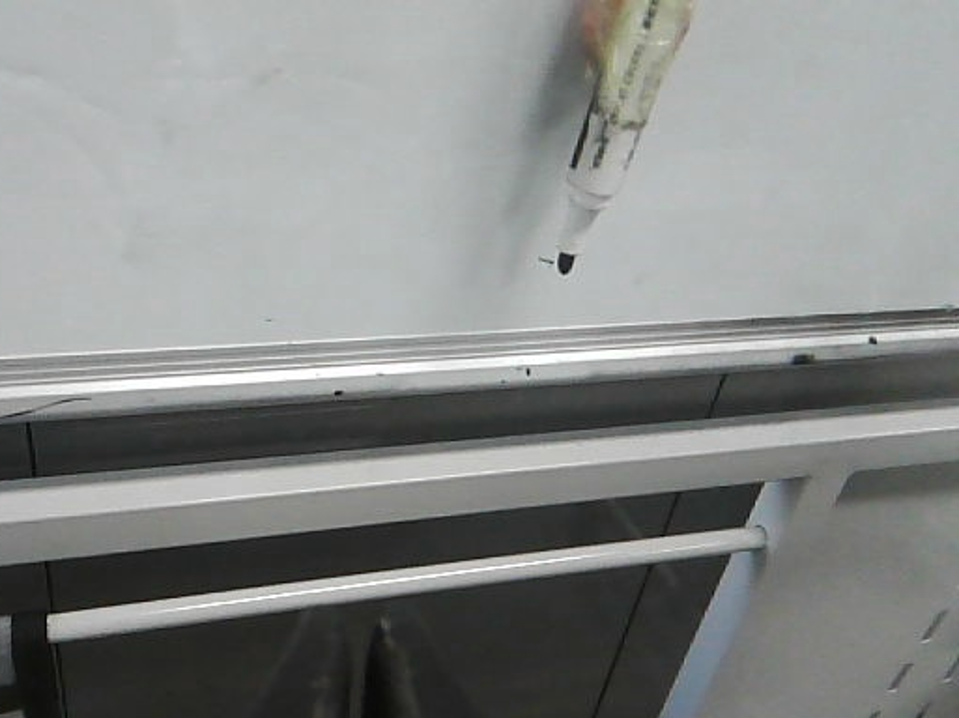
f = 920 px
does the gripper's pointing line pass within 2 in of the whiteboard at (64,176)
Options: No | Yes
No
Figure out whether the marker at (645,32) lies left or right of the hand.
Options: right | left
right
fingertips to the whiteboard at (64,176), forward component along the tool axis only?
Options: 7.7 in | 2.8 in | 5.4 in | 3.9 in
5.4 in
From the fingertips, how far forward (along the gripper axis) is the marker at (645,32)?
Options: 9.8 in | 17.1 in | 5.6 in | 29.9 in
5.6 in
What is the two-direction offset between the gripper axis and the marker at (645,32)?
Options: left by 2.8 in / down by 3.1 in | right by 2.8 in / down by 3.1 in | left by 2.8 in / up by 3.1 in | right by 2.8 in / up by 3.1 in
right by 2.8 in / up by 3.1 in
